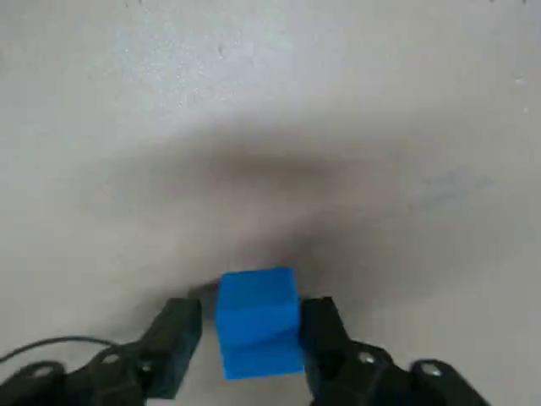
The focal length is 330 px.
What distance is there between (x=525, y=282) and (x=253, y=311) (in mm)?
149

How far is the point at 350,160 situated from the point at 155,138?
8.7 cm

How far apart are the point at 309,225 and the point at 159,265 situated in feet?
0.249

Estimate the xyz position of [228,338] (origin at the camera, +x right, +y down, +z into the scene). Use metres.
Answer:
(-0.018, 0.054, 0.132)

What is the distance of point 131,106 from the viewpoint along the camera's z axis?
13.9cm

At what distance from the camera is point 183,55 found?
13.4 centimetres

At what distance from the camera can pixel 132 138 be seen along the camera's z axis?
0.142 metres

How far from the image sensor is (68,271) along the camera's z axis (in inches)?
6.22

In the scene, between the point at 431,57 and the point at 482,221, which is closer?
the point at 431,57

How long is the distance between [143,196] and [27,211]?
0.054m

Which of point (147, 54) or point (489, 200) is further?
point (489, 200)

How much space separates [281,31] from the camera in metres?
0.134

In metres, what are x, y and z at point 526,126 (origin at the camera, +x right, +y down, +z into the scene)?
(0.117, -0.037, 0.150)

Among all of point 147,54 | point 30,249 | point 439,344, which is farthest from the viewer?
point 439,344

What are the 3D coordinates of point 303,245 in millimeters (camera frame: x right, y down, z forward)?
(15, 19, 160)

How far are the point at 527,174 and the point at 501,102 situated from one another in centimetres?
3.8

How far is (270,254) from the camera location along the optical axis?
0.161m

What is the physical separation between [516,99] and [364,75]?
0.071 m

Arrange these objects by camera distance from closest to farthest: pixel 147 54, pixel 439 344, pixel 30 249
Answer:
1. pixel 147 54
2. pixel 30 249
3. pixel 439 344

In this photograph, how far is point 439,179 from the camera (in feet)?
0.508

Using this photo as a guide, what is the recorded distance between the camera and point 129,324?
168 millimetres

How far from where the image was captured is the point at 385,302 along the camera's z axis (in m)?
0.172
